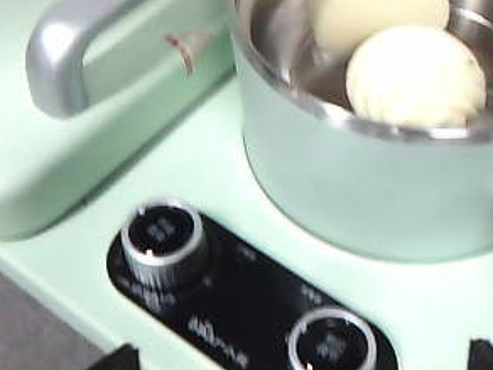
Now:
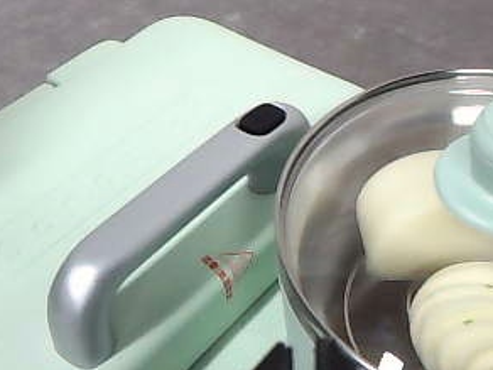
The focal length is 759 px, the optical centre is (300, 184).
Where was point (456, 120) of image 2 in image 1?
out of view
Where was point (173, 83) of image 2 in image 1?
out of view
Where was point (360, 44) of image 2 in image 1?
out of view
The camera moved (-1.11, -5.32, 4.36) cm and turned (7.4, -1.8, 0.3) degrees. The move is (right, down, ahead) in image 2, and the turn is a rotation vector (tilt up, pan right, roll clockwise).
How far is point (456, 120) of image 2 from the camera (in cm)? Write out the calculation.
In image 1: out of view, so can't triangulate
Estimated depth: about 31.5 cm
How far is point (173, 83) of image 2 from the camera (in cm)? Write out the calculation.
In image 1: out of view, so can't triangulate
Estimated depth: about 40.8 cm
